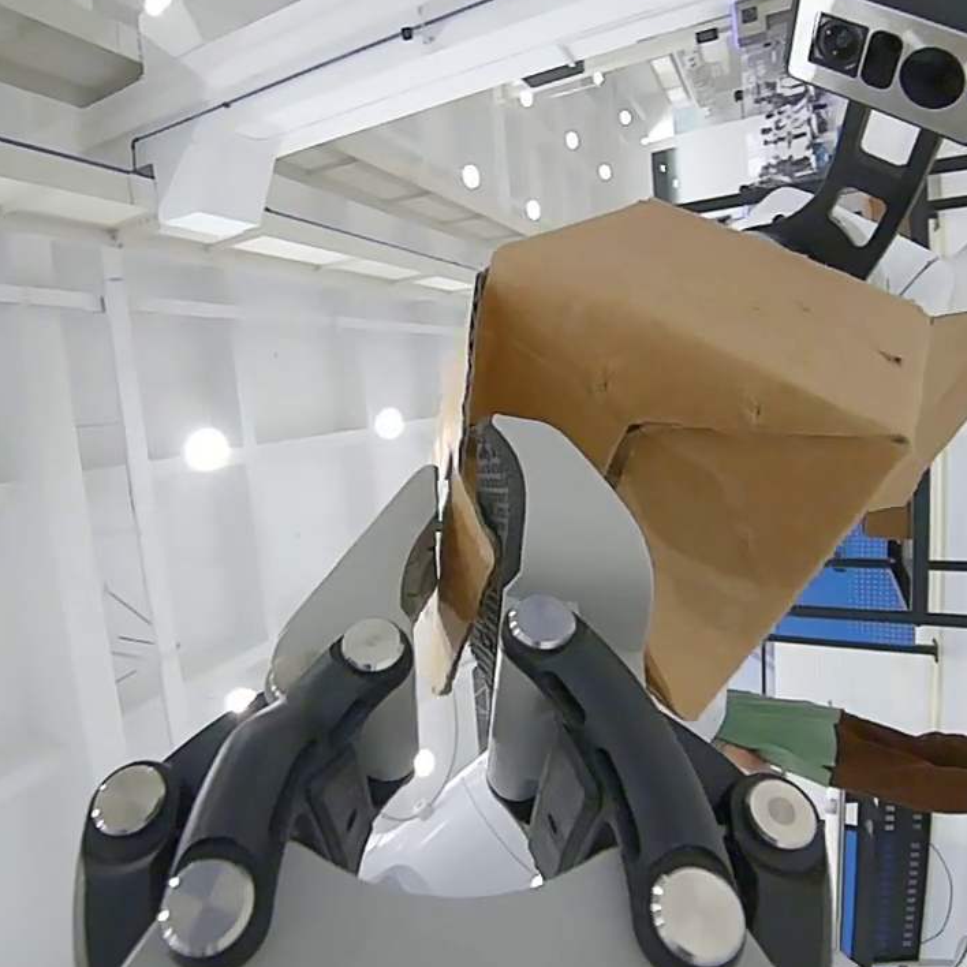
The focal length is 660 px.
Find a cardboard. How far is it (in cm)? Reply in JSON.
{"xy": [746, 392], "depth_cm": 11.0}
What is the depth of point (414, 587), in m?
0.106
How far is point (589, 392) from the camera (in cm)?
12.7
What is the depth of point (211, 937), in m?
0.055
